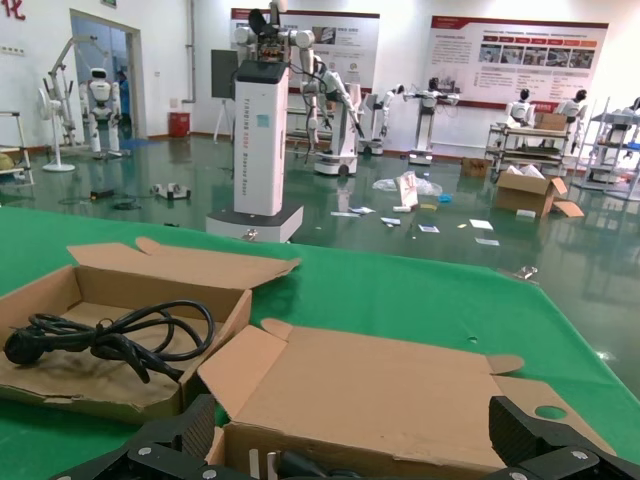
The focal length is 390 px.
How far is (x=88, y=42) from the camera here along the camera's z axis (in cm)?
534.4

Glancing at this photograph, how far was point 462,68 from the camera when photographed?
6.29 meters

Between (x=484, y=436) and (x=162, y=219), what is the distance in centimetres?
350.1

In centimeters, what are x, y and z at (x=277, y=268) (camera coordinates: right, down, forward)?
(-7.0, 4.1, 61.7)

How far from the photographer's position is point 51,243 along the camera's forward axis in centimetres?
71.2

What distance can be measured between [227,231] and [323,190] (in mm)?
2365

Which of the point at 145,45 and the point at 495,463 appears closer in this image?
the point at 495,463

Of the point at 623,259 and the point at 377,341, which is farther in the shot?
the point at 623,259

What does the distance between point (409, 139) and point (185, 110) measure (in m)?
3.98

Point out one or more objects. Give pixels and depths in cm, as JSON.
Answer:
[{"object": "plug", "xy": [281, 463], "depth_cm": 25.7}]

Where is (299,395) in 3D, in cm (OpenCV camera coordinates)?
(-2.0, 13.4, 34.2)

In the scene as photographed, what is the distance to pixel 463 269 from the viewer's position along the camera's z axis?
72.1 centimetres

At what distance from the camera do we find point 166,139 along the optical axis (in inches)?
270.43

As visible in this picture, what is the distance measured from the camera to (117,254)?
0.61 meters

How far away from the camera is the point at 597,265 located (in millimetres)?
3098

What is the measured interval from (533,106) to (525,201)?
272.7cm

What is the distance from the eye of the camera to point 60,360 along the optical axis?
0.41m

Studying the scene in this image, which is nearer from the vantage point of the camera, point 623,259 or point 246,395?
point 246,395
